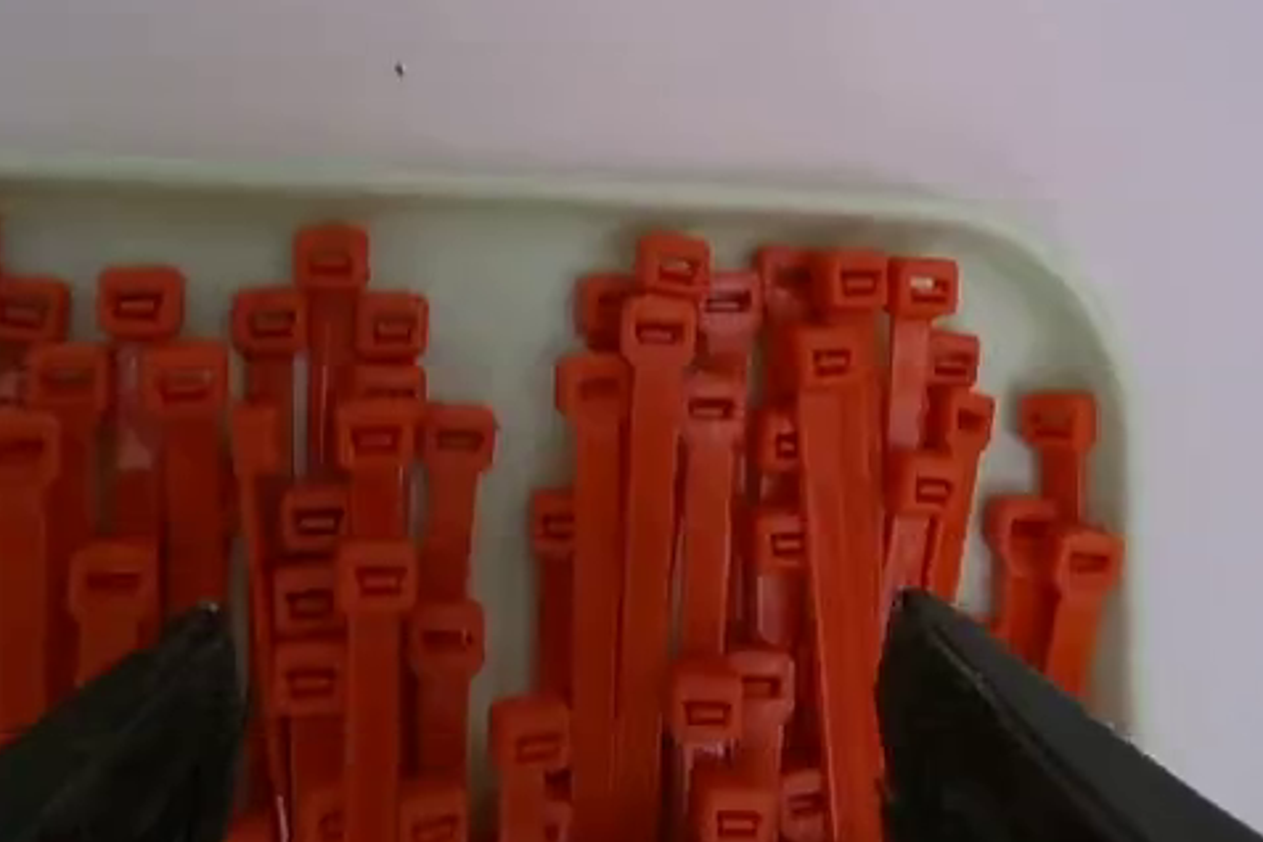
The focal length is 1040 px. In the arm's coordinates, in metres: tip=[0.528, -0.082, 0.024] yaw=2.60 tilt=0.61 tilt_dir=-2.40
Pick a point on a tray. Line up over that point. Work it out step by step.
Tray: at (483, 221)
Spot straight below the gripper: (497, 579)
Offset right in the picture ≈ -0.003 m
Offset up in the picture ≈ 0.047 m
Picture right, in the arm's axes = (cos(yaw), sin(yaw)) = (cos(2.60), sin(2.60)) = (-0.857, 0.516)
Picture up, in the arm's axes = (-sin(yaw), cos(yaw)) = (-0.516, -0.857)
Move = offset right × picture right + offset up × picture up = -0.003 × (-0.857, 0.516) + 0.047 × (-0.516, -0.857) = (-0.022, -0.042) m
Target = tip + move = (0.528, -0.082) + (-0.022, -0.042) = (0.506, -0.124) m
Length of the move = √((-0.022)² + (-0.042)²) = 0.047 m
Lined up before moving (within 0.02 m)? 0.047 ≥ 0.02, so no
